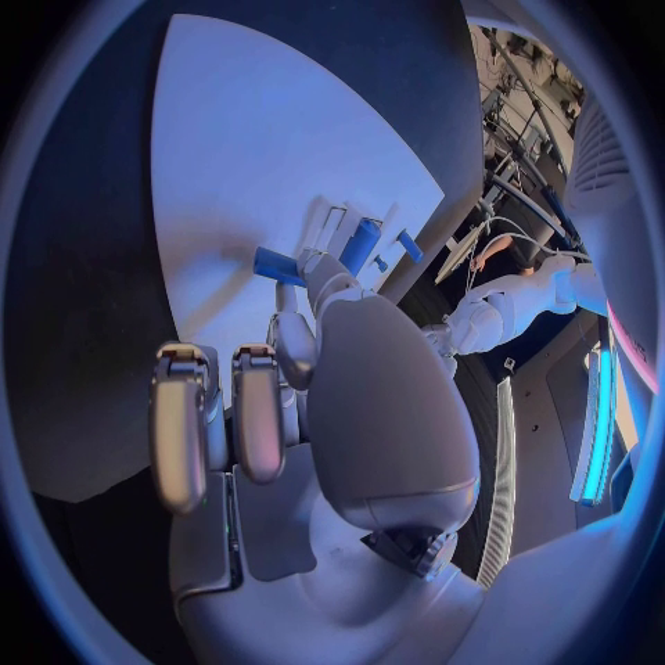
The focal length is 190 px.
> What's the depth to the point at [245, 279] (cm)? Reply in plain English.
The z-distance from the camera to the point at [245, 279] is 14.3 cm.
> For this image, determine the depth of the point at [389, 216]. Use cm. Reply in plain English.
The range from the camera to the point at [389, 216] is 21.5 cm.
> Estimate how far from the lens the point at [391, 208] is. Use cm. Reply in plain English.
Measured from the camera, the point at [391, 208] is 20.3 cm away.
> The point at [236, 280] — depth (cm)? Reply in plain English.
Measured from the camera, the point at [236, 280] is 13.7 cm away.
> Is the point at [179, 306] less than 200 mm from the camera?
Yes
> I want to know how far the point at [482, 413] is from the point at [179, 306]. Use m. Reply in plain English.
The distance from the point at [482, 413] to the point at [179, 306] is 2.523 m.
